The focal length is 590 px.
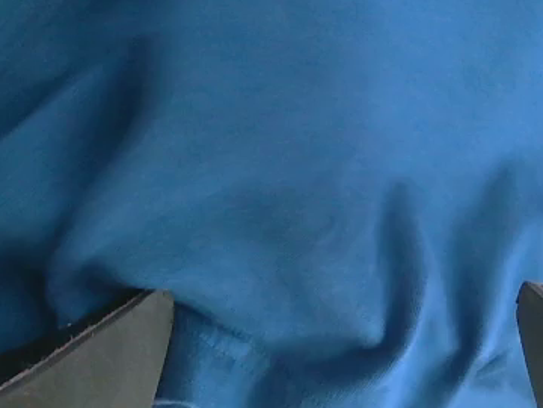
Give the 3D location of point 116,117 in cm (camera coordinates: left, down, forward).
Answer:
(3.1, -1.8, 12.7)

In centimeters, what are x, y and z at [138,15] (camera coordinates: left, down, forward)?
(2.6, -3.7, 12.3)

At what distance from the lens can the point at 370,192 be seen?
0.154m

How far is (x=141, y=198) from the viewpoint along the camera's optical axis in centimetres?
13.0

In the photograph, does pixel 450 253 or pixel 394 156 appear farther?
pixel 450 253

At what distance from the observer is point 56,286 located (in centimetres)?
13.2

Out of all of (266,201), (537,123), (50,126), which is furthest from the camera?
(537,123)

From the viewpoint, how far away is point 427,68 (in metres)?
0.151

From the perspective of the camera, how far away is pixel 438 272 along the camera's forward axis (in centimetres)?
17.5

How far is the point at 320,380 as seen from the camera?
16.4 centimetres

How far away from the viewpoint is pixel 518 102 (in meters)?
0.168

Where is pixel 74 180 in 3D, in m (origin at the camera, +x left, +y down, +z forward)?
(0.040, -0.005, 0.127)

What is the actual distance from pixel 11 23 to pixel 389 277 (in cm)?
10.8

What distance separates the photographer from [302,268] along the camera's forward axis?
151 millimetres

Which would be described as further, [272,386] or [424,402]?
[424,402]

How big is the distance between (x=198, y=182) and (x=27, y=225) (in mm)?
35

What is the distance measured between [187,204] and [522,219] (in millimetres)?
109

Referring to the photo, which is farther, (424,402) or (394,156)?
(424,402)

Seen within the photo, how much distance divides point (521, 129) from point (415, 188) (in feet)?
0.137

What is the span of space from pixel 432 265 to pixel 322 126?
0.058m

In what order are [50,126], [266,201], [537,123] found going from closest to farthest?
[50,126]
[266,201]
[537,123]

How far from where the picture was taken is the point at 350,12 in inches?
5.40
